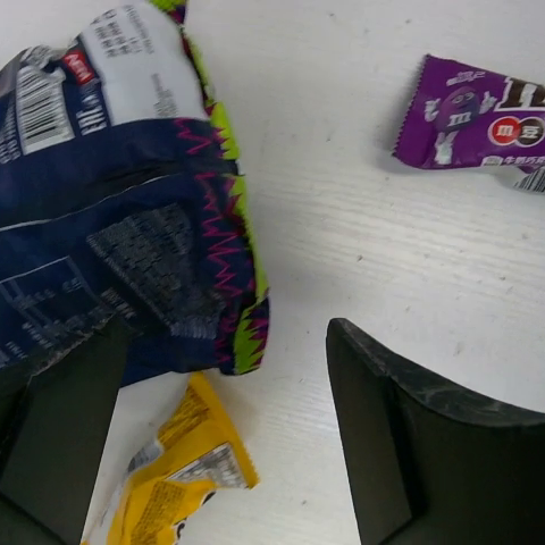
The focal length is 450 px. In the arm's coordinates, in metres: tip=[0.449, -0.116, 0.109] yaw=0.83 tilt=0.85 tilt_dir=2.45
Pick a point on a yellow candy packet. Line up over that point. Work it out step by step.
Yellow candy packet: pixel (196, 457)
Spot straight below the gripper: (232, 314)
Gap right in the image ≈ -0.022 m
Gap up in the image ≈ -0.075 m
Image right, in the arm's axes = (cos(yaw), sin(yaw)) = (cos(0.83), sin(0.83)) = (0.675, 0.738)
Image up, in the arm's axes = (-sin(yaw), cos(yaw)) = (-0.738, 0.675)
Move = gap right × image right + gap up × image up = -0.022 × (0.675, 0.738) + (-0.075) × (-0.738, 0.675) = (0.040, -0.067) m
New position = tip + move = (0.449, -0.116) + (0.040, -0.067) = (0.489, -0.183) m
Distance to move = √(0.040² + (-0.067)²) = 0.078 m
Already lined up (within 0.02 m)? 0.078 ≥ 0.02, so no
